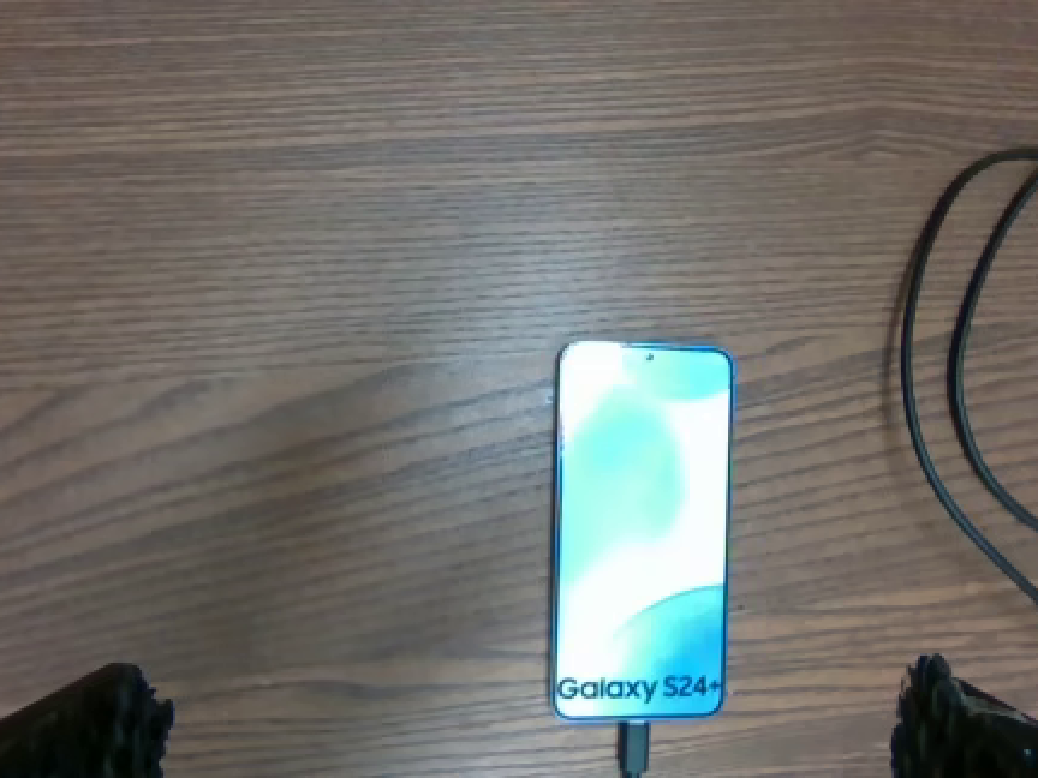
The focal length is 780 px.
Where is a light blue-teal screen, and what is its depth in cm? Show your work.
Position in the image: (645, 529)
Edge pixels: (637, 715), (646, 346)
Apparent size = √((646 - 637)² + (715 - 346)²) = 369 px
Physical size ≈ 15.6 cm
Depth = focal length · physical size / apparent size = 780 · 15.6 / 369 = 33.0 cm
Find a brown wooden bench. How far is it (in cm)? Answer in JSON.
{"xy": [128, 286], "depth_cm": 30.6}
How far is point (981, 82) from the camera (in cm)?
36.1
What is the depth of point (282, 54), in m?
0.31
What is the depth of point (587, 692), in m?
0.33
